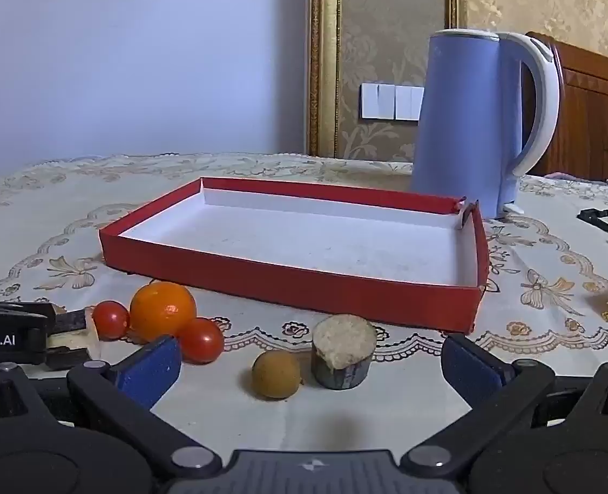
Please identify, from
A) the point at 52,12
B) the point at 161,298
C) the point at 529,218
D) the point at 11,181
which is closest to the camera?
the point at 161,298

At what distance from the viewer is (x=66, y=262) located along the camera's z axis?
0.343 m

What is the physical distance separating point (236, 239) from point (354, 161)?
1.305 feet

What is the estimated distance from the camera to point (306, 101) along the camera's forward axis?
3.113 feet

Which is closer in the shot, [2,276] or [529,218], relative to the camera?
[2,276]

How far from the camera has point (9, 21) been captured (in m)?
0.825

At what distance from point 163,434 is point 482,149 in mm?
465

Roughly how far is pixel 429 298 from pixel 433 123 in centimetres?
29.5

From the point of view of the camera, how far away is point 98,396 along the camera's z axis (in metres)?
0.072

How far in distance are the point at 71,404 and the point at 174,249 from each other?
23.1cm

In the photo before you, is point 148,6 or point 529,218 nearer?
point 529,218

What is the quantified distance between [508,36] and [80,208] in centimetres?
58.7

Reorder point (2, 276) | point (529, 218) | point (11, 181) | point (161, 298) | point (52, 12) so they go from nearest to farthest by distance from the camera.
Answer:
point (161, 298) < point (2, 276) < point (529, 218) < point (11, 181) < point (52, 12)

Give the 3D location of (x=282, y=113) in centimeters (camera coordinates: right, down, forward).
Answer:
(-5.8, -35.9, 104.2)

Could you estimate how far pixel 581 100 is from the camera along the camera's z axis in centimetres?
93.5

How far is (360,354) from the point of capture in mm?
199

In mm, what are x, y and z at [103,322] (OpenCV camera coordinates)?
(-131, 49, 239)

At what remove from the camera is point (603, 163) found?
99.2 cm

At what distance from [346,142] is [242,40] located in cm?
38.8

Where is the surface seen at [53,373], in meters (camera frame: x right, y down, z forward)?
(-0.156, 0.079, 0.207)

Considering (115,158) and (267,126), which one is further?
(267,126)

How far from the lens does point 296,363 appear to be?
207 mm

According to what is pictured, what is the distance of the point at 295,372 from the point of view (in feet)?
0.666
